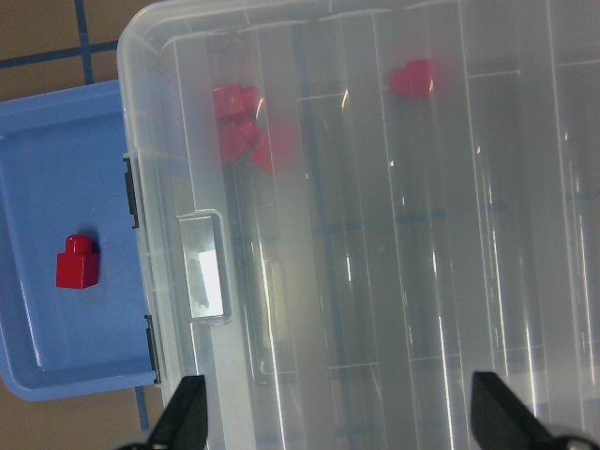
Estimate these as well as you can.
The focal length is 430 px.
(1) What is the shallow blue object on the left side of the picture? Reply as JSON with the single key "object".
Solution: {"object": "tray"}
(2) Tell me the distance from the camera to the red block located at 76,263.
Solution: About 474 mm from the camera.
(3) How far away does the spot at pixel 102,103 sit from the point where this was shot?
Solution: 473 mm.
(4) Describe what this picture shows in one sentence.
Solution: A large clear plastic container with some red blocks visible through it sits beside a shallow blue tray holding one red block, with dark gripper fingers at the bottom edge.
